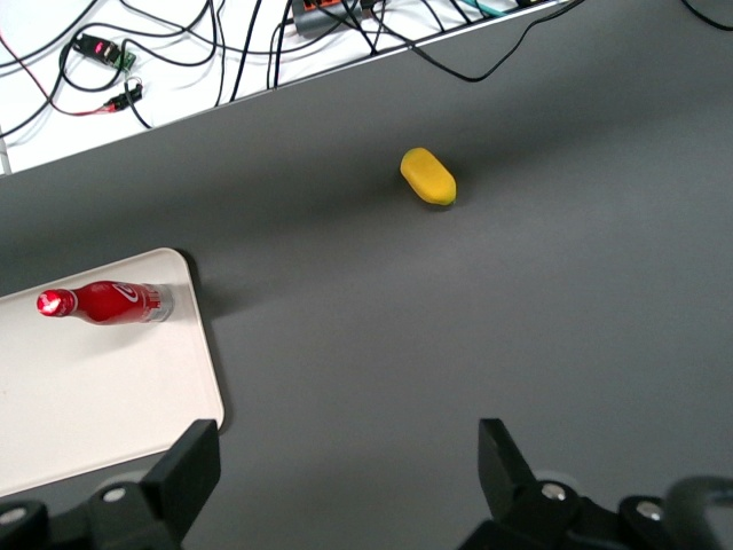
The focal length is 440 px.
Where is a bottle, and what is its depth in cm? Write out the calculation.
Position in the image: (103, 303)
Edges: (105, 281), (105, 324)
Size in pixels = 324 - 281 = 43 px
Real size: about 4.9 cm
Depth = focal length * real size / size in pixels = 440 * 4.9 / 43 = 50.1 cm
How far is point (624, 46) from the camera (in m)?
0.596
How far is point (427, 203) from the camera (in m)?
0.597
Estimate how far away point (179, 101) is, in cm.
64.1
